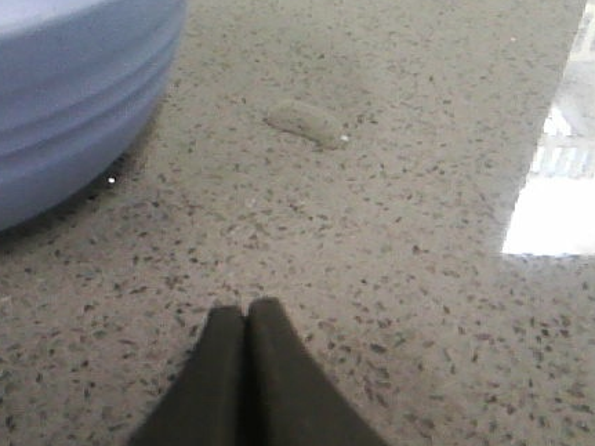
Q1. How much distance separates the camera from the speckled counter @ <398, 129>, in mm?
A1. around 228mm

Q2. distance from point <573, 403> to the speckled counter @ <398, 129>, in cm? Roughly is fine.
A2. around 11cm

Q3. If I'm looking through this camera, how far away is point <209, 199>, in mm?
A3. around 195mm

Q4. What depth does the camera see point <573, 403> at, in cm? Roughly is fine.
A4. around 15cm

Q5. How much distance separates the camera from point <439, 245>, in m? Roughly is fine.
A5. around 0.19m

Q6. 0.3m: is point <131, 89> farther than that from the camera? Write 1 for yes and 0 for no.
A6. 0

